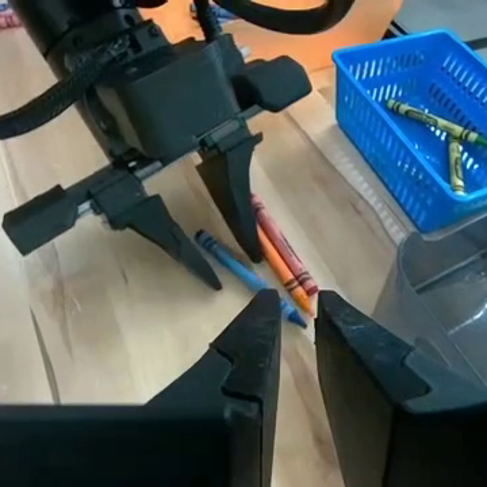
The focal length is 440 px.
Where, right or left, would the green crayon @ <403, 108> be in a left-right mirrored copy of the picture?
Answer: Left
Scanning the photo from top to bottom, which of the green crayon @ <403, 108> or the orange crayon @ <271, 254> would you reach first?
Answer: The green crayon
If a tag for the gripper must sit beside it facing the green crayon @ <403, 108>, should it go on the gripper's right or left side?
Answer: Right
